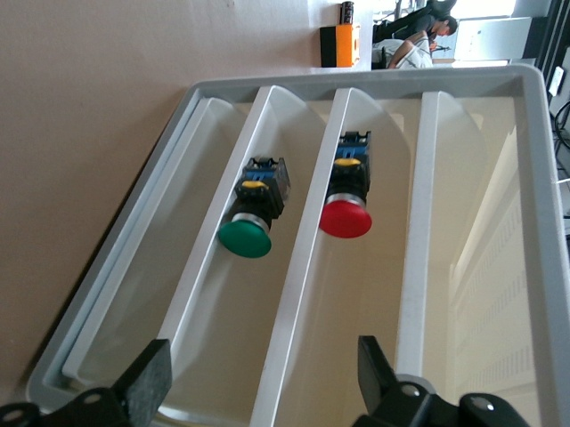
Question: Starting at the red-capped button at column 346, row 212 in the picture, which direction, right or left, leads horizontally to the green-capped button at column 247, row 233?
Answer: left

Question: Someone behind the camera has a finger on the red-capped button at column 346, row 212. Should I tell them to slide it right or left to reach the green-capped button at column 247, row 233?
Answer: left

